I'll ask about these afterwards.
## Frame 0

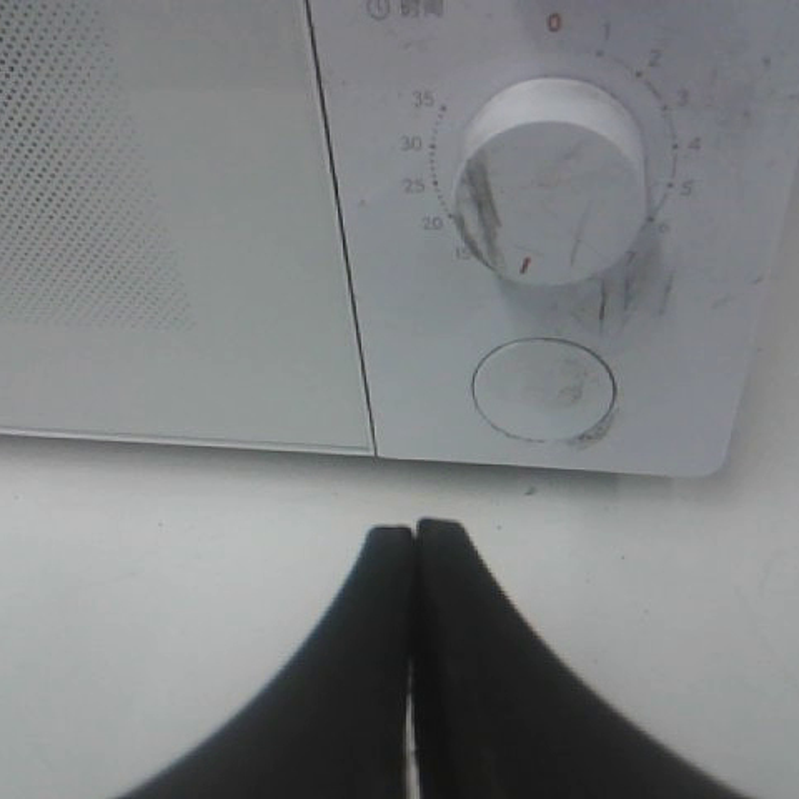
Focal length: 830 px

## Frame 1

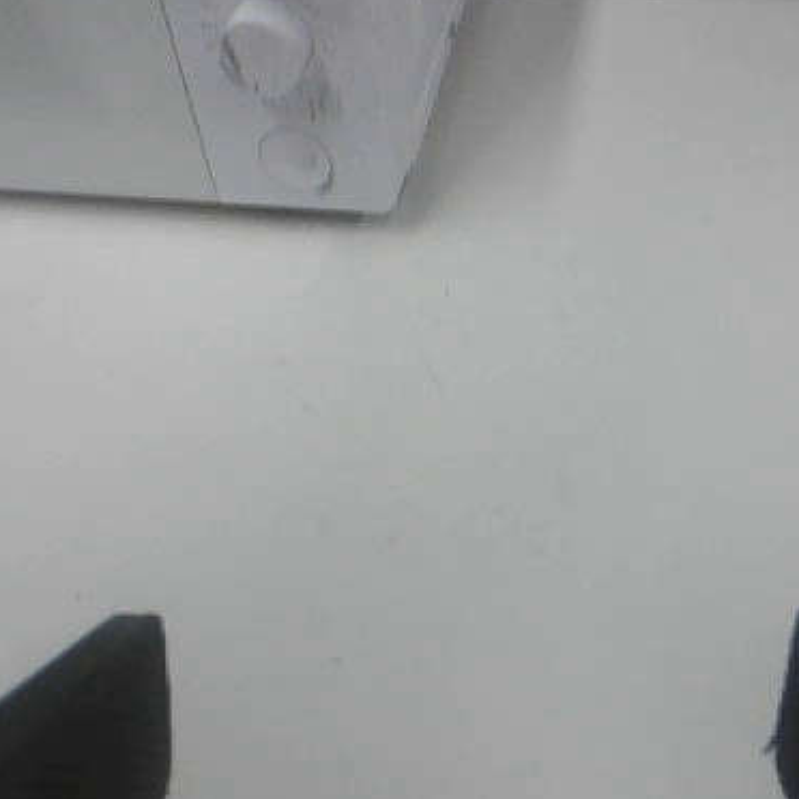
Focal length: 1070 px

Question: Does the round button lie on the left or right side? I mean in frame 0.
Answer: right

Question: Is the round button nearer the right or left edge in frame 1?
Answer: left

